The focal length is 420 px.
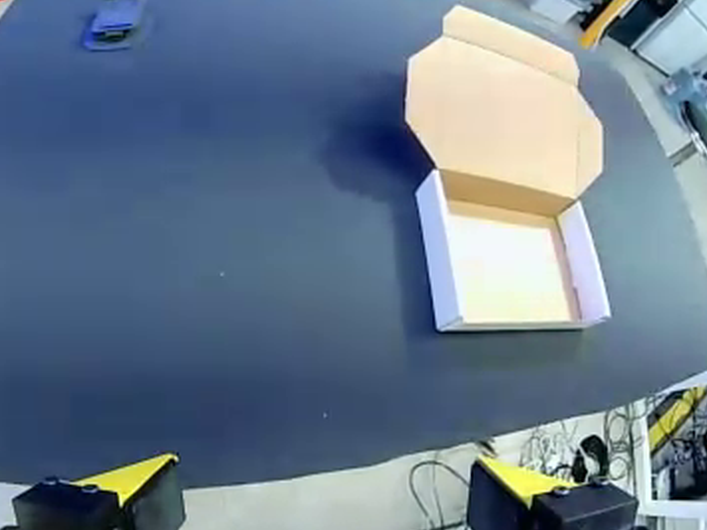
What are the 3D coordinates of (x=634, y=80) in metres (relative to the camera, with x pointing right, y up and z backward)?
(2.361, 1.621, -2.703)

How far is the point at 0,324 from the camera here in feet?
0.808

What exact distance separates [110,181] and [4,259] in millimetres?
117

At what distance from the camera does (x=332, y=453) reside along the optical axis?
0.294 meters

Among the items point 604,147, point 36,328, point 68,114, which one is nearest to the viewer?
point 36,328

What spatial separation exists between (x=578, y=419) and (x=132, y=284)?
1494 mm

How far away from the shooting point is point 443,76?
36.1cm

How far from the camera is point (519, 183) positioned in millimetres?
403

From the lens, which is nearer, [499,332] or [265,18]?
[499,332]

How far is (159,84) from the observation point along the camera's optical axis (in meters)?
0.372

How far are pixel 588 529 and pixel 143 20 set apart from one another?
57.4 cm

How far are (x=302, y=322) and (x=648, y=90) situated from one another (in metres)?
3.934

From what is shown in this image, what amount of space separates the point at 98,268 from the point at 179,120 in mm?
164

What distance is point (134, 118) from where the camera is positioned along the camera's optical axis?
1.145 ft

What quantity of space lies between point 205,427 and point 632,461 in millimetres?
1765

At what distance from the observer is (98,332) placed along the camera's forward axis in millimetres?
273

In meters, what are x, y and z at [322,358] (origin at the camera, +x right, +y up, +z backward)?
(-0.024, -0.072, -0.319)

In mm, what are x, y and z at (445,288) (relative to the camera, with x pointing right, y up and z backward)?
(77, -19, -343)

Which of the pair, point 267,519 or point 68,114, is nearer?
point 68,114

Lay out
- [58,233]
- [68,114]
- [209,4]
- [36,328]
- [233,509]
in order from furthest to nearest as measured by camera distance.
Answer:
1. [233,509]
2. [209,4]
3. [68,114]
4. [58,233]
5. [36,328]

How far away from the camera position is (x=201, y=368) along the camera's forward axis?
28.8 centimetres

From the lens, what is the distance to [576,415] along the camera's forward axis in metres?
0.377

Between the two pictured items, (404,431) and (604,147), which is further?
(604,147)
